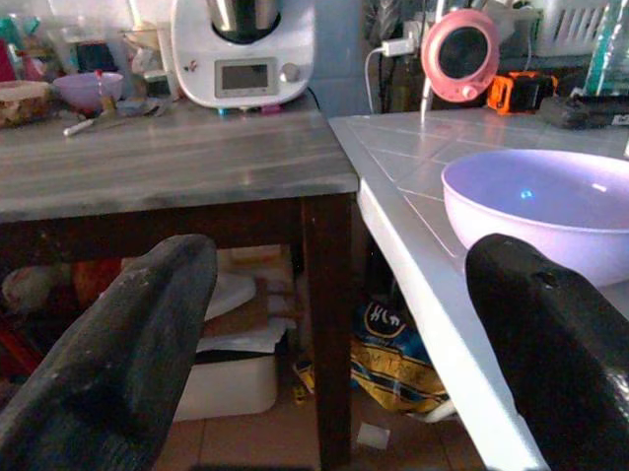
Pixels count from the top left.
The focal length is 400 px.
How far is point (505,51) from where the picture was taken?
(a) 130 cm
(b) 245 cm
(c) 69 cm
c

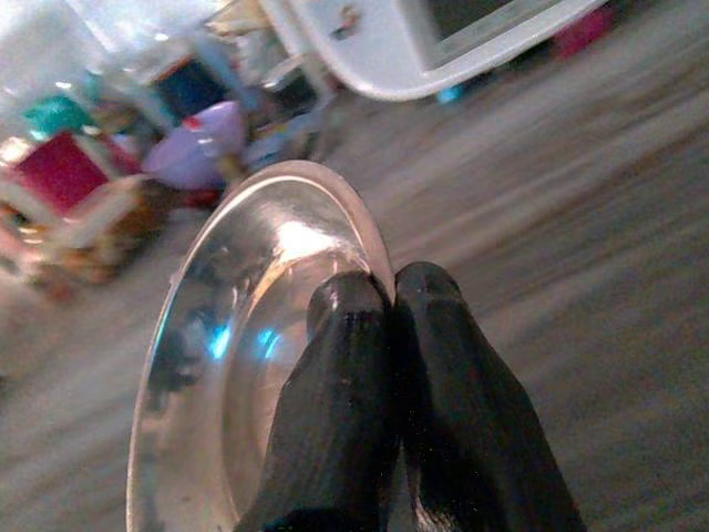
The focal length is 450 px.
How far is point (584,208) from where the picture was taken?
(a) 8 cm
(b) 18 cm
(c) 12 cm
b

